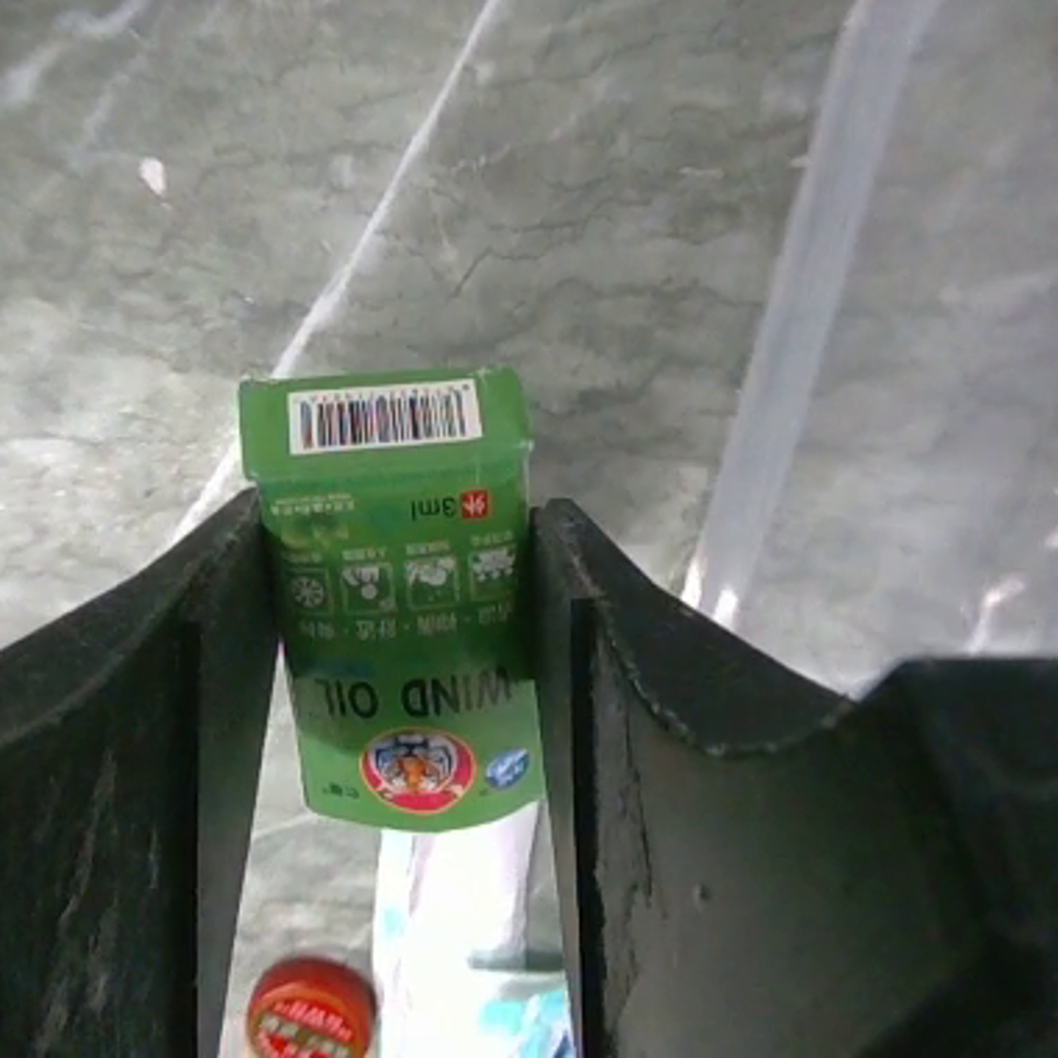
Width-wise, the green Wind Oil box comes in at 1.1 inches.
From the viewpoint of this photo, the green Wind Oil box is 4.9 inches away.
